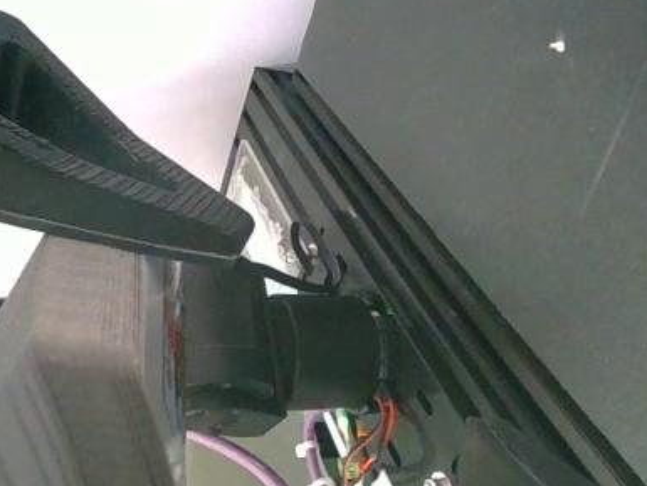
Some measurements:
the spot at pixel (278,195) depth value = 20.6 in
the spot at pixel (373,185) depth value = 16.2 in
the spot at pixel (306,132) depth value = 19.3 in
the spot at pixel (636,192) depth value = 9.7 in
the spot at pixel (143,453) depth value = 3.1 in
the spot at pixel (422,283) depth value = 14.1 in
